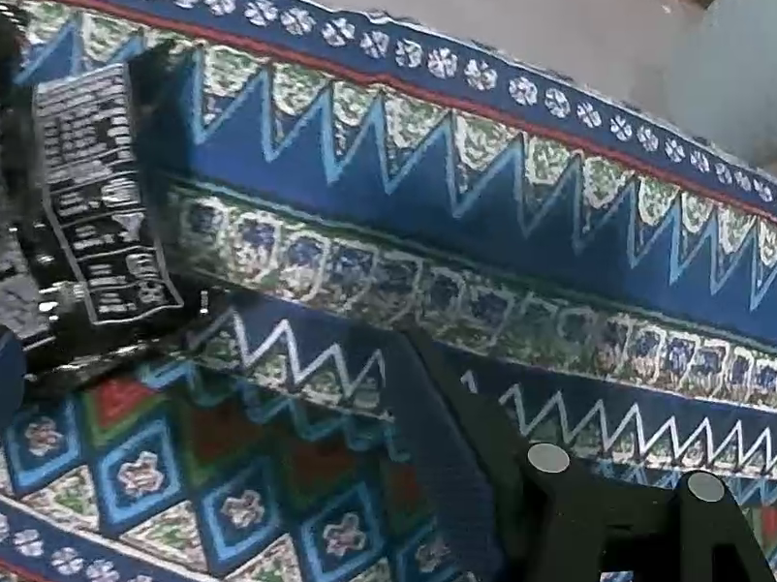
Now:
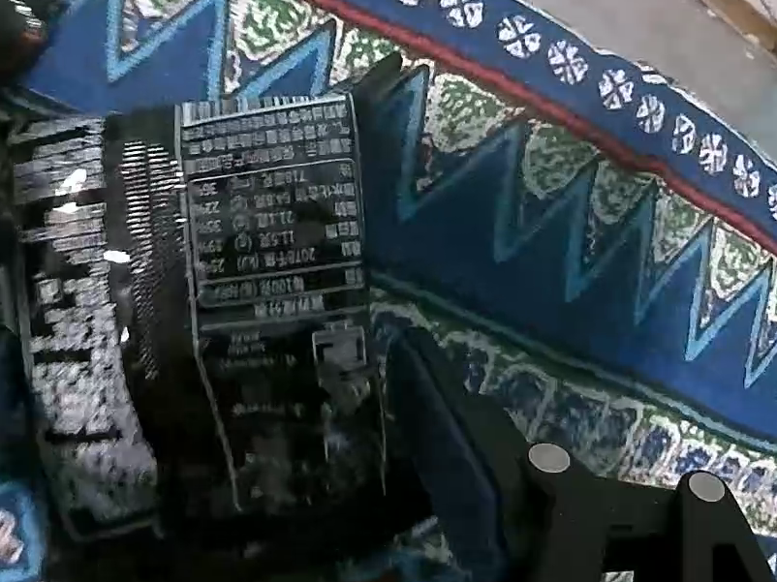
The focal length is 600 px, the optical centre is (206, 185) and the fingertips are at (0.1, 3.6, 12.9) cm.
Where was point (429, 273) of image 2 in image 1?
[222, 176]
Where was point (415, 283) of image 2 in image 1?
[213, 183]
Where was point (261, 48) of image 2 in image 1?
[101, 52]
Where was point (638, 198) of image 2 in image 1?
[370, 102]
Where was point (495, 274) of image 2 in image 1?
[270, 171]
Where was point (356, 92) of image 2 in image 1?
[135, 62]
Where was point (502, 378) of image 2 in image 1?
[288, 242]
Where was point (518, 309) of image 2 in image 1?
[293, 193]
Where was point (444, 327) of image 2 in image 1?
[238, 210]
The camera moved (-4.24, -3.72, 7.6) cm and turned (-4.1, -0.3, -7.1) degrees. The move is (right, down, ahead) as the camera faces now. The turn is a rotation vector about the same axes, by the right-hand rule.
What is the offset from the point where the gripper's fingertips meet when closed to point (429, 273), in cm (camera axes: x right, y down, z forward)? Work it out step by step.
Same point in image 1: (222, 176)
Lens distortion: small
With the camera's turn undone = (222, 176) rotated by (4.1, 0.3, 7.1) degrees = (229, 135)
Parallax in x = 229 − 429 = -200 px
Pixels from centre = 229 − 206 = 23 px
Depth = (focal length × move right − pixels from centre × move ahead) ÷ parallax = (600 × (-4.24) − 23 × 7.6) ÷ (-200) = (-2544 − 174.8) ÷ (-200) = -2718.8 ÷ (-200) = 13.6 cm
Right of the camera ≈ 5.4 cm
Down from the camera ≈ 2.1 cm
From the fingertips = (right, down, depth) − fingertips = (5.4, 2.1, 13.6) − (0.1, 3.6, 12.9) = (5.3, -1.5, 0.7) cm
Would closing now pinch that exact spot? no
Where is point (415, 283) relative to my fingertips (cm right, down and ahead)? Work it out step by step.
Same point in image 1: (213, 183)
Lens distortion: small
With the camera's turn undone = (213, 183) rotated by (4.1, 0.3, 7.1) degrees = (219, 141)
Parallax in x = 219 − 415 = -196 px
Pixels from centre = 219 − 206 = 13 px
Depth = (focal length × move right − pixels from centre × move ahead) ÷ parallax = (600 × (-4.24) − 13 × 7.6) ÷ (-196) = (-2544 − 98.8) ÷ (-196) = -2642.8 ÷ (-196) = 13.5 cm
Right of the camera ≈ 5.0 cm
Down from the camera ≈ 2.3 cm
From the fingertips = (right, down, depth) − fingertips = (5.0, 2.3, 13.5) − (0.1, 3.6, 12.9) = (4.9, -1.3, 0.6) cm
Would closing now pinch that exact spot? maybe
